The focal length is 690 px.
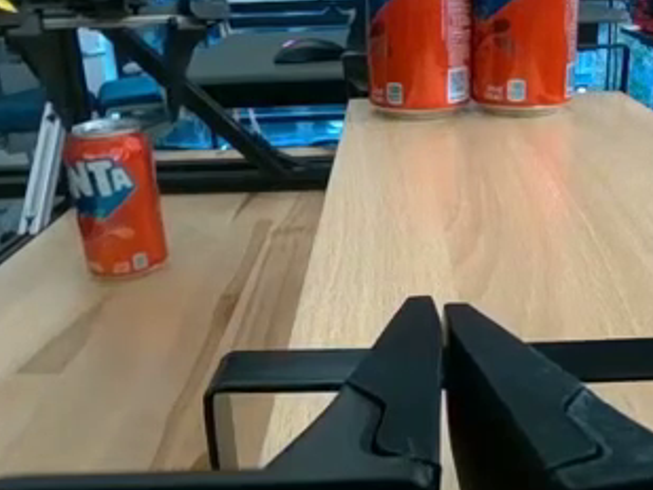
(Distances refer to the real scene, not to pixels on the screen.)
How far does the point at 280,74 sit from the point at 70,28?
2.205 feet

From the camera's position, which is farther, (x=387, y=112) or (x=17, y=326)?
(x=17, y=326)

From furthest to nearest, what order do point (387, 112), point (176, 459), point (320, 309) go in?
point (387, 112) > point (176, 459) > point (320, 309)

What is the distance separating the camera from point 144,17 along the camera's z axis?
1.715 feet

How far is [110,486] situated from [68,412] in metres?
0.417

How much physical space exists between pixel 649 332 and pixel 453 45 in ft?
0.877

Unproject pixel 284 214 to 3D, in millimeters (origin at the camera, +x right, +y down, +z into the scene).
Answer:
(-41, -32, 706)

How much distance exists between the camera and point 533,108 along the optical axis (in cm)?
40.7

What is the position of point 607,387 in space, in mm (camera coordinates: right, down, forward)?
(67, 34, 158)

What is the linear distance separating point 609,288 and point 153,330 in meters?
0.368

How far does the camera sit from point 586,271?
216 mm

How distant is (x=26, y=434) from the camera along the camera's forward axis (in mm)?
404

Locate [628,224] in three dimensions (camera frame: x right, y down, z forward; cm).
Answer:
(11.4, -0.8, 24.9)

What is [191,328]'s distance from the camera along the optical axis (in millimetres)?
502

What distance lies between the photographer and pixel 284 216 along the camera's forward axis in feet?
2.295

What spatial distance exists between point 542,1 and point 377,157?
141 mm

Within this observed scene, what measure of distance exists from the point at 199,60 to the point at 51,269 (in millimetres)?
812

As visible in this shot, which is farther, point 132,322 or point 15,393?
point 132,322

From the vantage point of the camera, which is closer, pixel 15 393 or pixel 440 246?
pixel 440 246

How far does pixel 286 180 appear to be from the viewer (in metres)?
0.784

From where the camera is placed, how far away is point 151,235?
23.21 inches

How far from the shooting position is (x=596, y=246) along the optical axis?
0.764 ft

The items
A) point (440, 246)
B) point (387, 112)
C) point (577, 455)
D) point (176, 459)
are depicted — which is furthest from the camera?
point (387, 112)
